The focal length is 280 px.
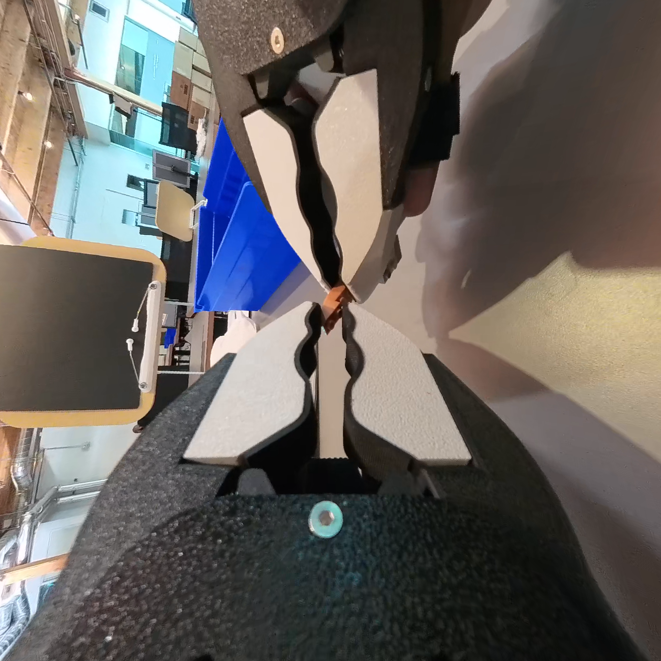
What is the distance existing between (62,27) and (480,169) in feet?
25.557

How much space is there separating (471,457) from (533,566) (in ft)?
0.067

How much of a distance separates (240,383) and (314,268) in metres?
0.080

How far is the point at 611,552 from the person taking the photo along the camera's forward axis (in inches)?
4.23

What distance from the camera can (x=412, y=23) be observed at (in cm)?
7.3

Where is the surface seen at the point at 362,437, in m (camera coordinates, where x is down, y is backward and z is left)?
(0.026, -0.068, -0.008)

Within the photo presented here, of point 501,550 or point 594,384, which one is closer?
point 501,550

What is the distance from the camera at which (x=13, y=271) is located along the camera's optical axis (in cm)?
48.8

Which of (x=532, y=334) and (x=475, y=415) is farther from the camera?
(x=532, y=334)

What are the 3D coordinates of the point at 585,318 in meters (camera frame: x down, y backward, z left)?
(-0.005, -0.120, -0.111)

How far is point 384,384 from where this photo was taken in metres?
0.082

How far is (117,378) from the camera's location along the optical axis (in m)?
0.521

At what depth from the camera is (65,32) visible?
4549 mm

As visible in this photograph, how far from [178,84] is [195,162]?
751 millimetres

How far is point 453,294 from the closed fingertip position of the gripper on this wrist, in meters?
0.085

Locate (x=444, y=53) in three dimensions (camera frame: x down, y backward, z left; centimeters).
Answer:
(-8.5, -8.5, -3.5)

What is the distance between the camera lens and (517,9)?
0.156m

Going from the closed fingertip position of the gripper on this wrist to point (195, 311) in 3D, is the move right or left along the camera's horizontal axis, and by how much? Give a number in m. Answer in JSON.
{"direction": "left", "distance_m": 0.215}

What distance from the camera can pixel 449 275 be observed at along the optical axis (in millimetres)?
178

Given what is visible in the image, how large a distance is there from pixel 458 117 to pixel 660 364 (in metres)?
0.117

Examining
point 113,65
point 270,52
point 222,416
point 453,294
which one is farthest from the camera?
point 113,65

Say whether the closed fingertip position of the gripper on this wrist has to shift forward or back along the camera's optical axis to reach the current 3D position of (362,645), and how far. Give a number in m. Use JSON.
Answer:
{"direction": "back", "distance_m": 0.106}

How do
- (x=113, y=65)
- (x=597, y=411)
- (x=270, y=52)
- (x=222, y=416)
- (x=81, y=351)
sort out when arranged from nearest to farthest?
1. (x=222, y=416)
2. (x=270, y=52)
3. (x=597, y=411)
4. (x=81, y=351)
5. (x=113, y=65)

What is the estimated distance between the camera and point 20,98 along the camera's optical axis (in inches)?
189.06

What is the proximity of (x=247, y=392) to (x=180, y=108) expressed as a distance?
11.276 feet

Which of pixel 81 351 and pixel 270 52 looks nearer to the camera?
pixel 270 52

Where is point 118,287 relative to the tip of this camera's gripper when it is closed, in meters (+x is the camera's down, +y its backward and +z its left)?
(-0.070, -0.388, 0.405)
